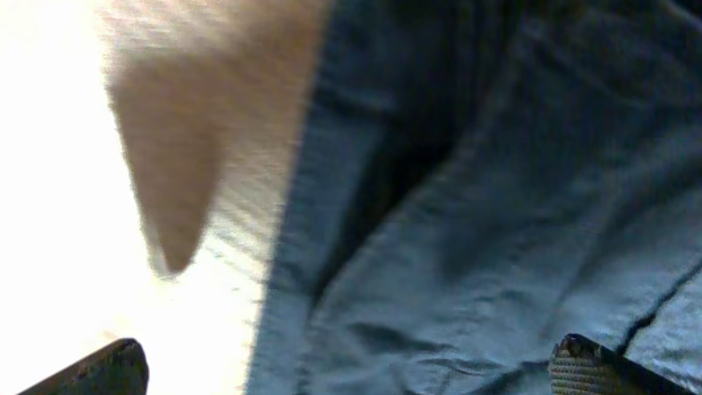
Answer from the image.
<question>How far apart are point (458,27) and point (480,161) in real space, point to point, in cm? Tell me briefly.</question>
<answer>It comes to 3.3cm.</answer>
<question>From where this photo was taken, how far away is point (480,161), in cm? Tell me briefly.</question>
<answer>Roughly 11.1cm from the viewpoint.</answer>
<question>Compute the depth of point (145,302) in camera coordinates. (Unit: cm) Tell me briefly.</question>
<answer>11.4cm.</answer>
<question>Guess how far point (458,27) is from the lens. (Unit: cm) Tell me briefly.</question>
<answer>Somewhere near 9.6cm.</answer>
<question>How much farther from the viewer is point (371,255) than point (125,64), in cm? Tell me briefly.</question>
<answer>It's 2.9cm farther away.</answer>
<question>What's the z-distance of point (644,169) from the camera, in cm? Tell me briefly.</question>
<answer>Estimated at 11.7cm.</answer>
